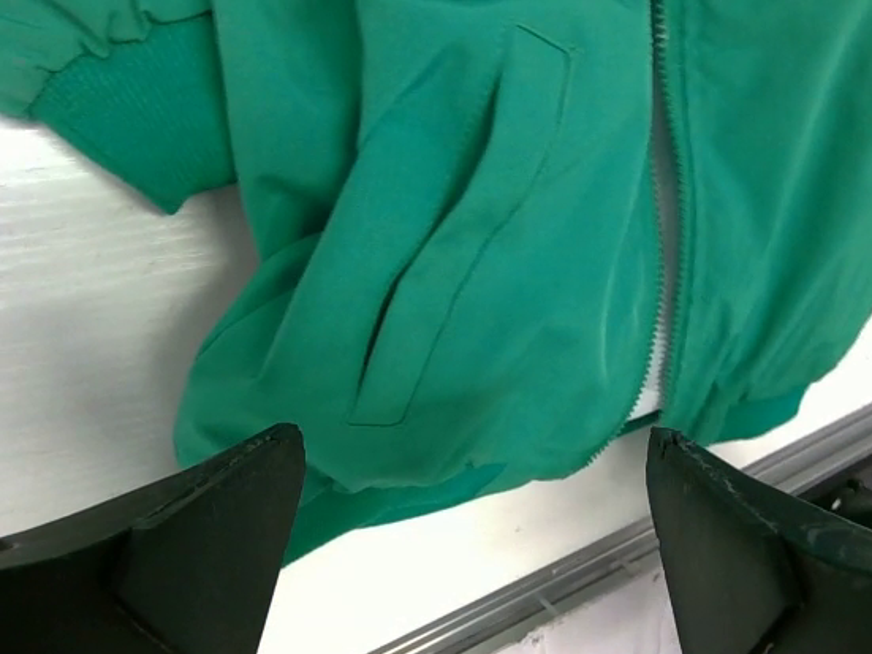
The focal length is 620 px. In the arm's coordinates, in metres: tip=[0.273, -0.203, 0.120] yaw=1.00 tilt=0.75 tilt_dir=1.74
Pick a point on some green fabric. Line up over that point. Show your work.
Green fabric: at (437, 146)
Spot straight below the gripper: (377, 367)
Gap right in the picture ≈ 0.025 m
Gap up in the picture ≈ 0.063 m
Picture right, in the arm's axes = (cos(yaw), sin(yaw)) = (cos(1.00), sin(1.00)) = (0.540, 0.841)
Picture up, in the arm's axes = (-sin(yaw), cos(yaw)) = (-0.841, 0.540)
Move = gap right × picture right + gap up × picture up = 0.025 × (0.540, 0.841) + 0.063 × (-0.841, 0.540) = (-0.039, 0.055) m
Target = tip + move = (0.273, -0.203) + (-0.039, 0.055) = (0.234, -0.148) m
Distance to move = √((-0.039)² + 0.055²) = 0.067 m
Lined up before the move (within 0.02 m)? 0.067 ≥ 0.02, so no
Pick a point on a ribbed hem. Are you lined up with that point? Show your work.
Ribbed hem: at (143, 110)
Spot straight below the gripper: (377, 367)
Gap right in the picture ≈ -0.046 m
Gap up in the picture ≈ 0.074 m
Picture right, in the arm's axes = (cos(yaw), sin(yaw)) = (cos(1.00), sin(1.00)) = (0.540, 0.841)
Picture up, in the arm's axes = (-sin(yaw), cos(yaw)) = (-0.841, 0.540)
Move = gap right × picture right + gap up × picture up = -0.046 × (0.540, 0.841) + 0.074 × (-0.841, 0.540) = (-0.087, 0.001) m
Target = tip + move = (0.273, -0.203) + (-0.087, 0.001) = (0.186, -0.202) m
Distance to move = √((-0.087)² + 0.001²) = 0.087 m
Lined up (within 0.02 m)? 0.087 ≥ 0.02, so no
